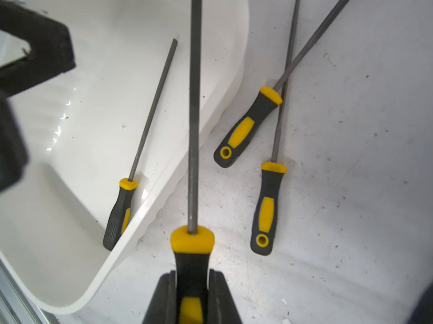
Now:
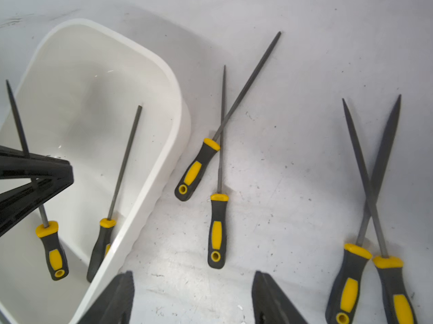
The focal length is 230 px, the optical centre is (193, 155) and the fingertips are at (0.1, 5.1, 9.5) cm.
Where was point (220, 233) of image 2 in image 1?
[272, 213]
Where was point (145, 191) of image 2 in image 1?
[182, 150]
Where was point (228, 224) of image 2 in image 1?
[281, 203]
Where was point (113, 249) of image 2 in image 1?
[139, 218]
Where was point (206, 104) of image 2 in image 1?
[266, 40]
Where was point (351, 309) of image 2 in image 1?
out of view
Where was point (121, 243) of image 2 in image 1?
[148, 211]
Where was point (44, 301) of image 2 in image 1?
[59, 263]
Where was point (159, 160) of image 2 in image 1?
[202, 111]
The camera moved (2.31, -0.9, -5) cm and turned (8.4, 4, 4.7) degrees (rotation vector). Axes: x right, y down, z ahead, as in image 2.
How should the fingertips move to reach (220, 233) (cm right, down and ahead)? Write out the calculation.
In image 1: (272, 213)
Lens distortion: small
Corrected for the turn = (272, 213) rotated by (-8.4, -4, -4.7) degrees = (264, 242)
Parallax in x = 264 - 220 = 44 px
Pixels from centre = 264 - 193 = 71 px
Depth = (focal length * move right - pixels from centre * move ahead) / parallax = (230 * 2.31 - 71 * (-5)) / 44 = (531.3 - (-355)) / 44 = 886.3 / 44 = 20.1 cm
Right of the camera ~ 2.4 cm
Down from the camera ~ 6.4 cm
From the fingertips = (right, down, depth) - fingertips = (2.4, 6.4, 20.1) - (0.1, 5.1, 9.5) = (2.3, 1.3, 10.6) cm
Between the fingers? no
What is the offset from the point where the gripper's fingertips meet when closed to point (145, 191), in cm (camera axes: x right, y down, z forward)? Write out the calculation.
In image 1: (182, 150)
Lens distortion: small
Corrected for the turn = (182, 150) rotated by (-8.4, -4, -4.7) degrees = (167, 186)
Parallax in x = 167 - 145 = 22 px
Pixels from centre = 167 - 193 = -26 px
Depth = (focal length * move right - pixels from centre * move ahead) / parallax = (230 * 2.31 - (-26) * (-5)) / 22 = (531.3 - 130) / 22 = 401.3 / 22 = 18.2 cm
Right of the camera = (x - centre x) * depth / focal length = (145 - 193) * 18.2 / 230 = -3.8 cm
Down from the camera = (y - centre y) * depth / focal length = (191 - 155) * 18.2 / 230 = 2.8 cm
From the fingertips = (right, down, depth) - fingertips = (-3.8, 2.8, 18.2) - (0.1, 5.1, 9.5) = (-3.9, -2.3, 8.7) cm
Between the fingers? no
